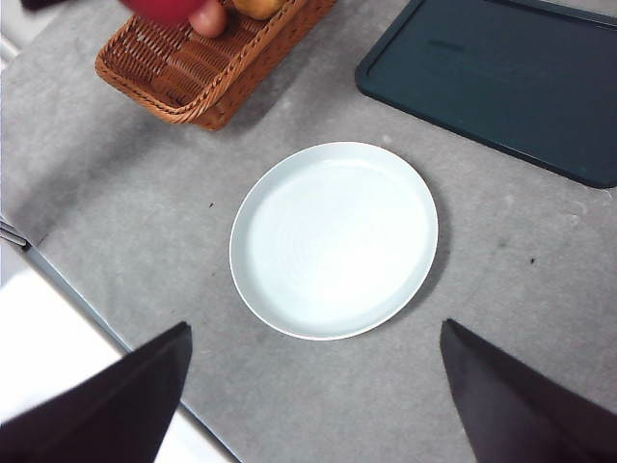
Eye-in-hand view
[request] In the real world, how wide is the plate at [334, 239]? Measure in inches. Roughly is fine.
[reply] 7 in.
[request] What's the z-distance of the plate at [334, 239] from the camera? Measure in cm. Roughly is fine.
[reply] 39 cm.
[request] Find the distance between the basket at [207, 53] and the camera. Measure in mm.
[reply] 533 mm.
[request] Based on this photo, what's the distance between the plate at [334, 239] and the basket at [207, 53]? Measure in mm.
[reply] 306 mm.
